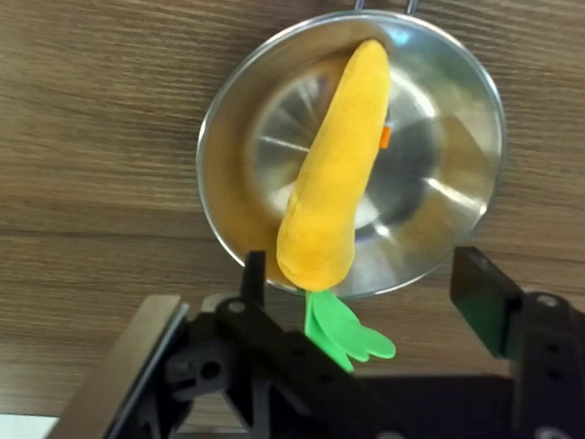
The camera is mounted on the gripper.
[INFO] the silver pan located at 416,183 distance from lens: 23.0 cm
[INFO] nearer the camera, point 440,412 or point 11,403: point 440,412
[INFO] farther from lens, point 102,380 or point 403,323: point 403,323
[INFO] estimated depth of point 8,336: 28.3 cm
